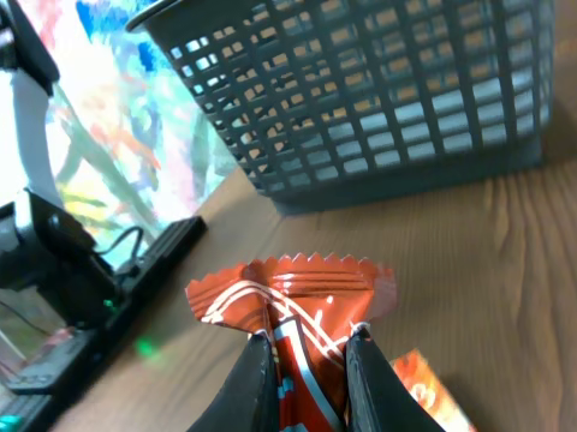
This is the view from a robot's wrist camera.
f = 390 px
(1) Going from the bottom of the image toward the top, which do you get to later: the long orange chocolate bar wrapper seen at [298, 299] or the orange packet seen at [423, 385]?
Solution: the long orange chocolate bar wrapper
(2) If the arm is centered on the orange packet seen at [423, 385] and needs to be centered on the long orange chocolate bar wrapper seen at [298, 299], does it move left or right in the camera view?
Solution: left
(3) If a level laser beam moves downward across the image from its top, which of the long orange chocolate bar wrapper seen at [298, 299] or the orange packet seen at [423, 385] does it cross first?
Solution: the long orange chocolate bar wrapper
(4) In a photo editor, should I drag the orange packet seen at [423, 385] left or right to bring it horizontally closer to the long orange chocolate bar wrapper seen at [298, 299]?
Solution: left
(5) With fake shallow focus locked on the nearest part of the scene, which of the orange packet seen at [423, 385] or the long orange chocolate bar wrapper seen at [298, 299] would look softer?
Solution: the orange packet
